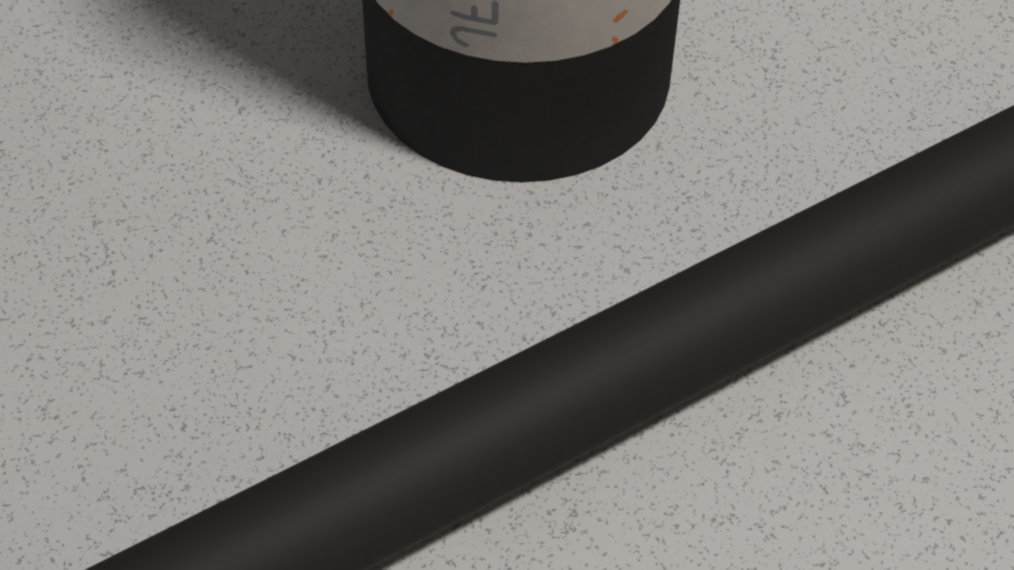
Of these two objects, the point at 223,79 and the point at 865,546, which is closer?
the point at 865,546

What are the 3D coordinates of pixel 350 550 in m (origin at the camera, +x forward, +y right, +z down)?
(0.340, -0.030, 0.051)

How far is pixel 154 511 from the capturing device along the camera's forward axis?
366 mm

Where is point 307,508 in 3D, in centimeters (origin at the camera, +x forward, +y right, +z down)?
(33.7, -3.8, 4.2)

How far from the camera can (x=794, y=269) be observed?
0.38 meters

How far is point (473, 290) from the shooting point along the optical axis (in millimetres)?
402

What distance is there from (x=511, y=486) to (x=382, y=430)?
28mm

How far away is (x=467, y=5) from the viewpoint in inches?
14.97

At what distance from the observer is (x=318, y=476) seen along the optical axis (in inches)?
13.45

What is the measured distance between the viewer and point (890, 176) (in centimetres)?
39.3

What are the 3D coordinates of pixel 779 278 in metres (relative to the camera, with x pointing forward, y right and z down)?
(0.374, 0.057, -0.001)

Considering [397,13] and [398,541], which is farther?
[397,13]

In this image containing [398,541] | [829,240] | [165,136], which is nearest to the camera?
[398,541]

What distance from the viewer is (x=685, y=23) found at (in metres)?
0.46

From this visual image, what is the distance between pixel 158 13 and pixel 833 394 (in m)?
0.20

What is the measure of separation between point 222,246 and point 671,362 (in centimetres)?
11.2

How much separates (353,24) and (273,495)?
0.517 feet

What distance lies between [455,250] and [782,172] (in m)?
0.08

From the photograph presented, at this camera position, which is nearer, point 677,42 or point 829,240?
point 829,240

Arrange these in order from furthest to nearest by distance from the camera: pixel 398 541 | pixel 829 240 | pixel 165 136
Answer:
pixel 165 136
pixel 829 240
pixel 398 541

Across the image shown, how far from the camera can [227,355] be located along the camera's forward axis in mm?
390

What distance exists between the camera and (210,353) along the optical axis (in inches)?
15.38

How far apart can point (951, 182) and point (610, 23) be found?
3.25 inches
